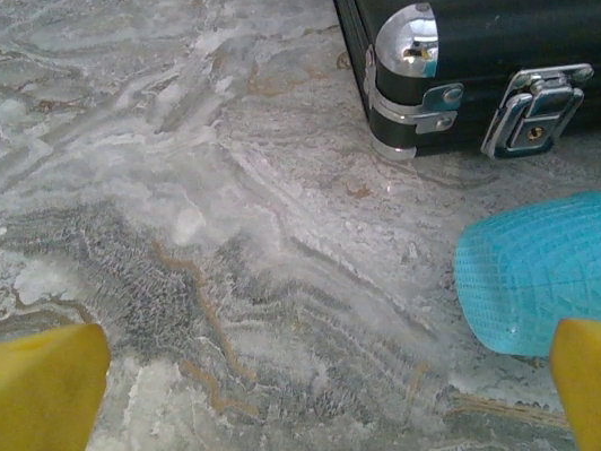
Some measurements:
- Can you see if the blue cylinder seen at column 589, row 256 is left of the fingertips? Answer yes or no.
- no
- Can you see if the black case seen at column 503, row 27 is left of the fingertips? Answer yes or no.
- no
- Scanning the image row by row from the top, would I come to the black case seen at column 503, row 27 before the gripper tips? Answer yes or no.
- yes
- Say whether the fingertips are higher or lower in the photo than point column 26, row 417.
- higher
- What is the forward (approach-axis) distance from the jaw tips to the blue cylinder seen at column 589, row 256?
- 2.1 centimetres
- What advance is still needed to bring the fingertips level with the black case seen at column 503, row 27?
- 6.9 centimetres
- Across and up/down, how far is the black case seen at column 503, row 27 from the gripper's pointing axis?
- 5.2 centimetres to the right, then 5.6 centimetres up
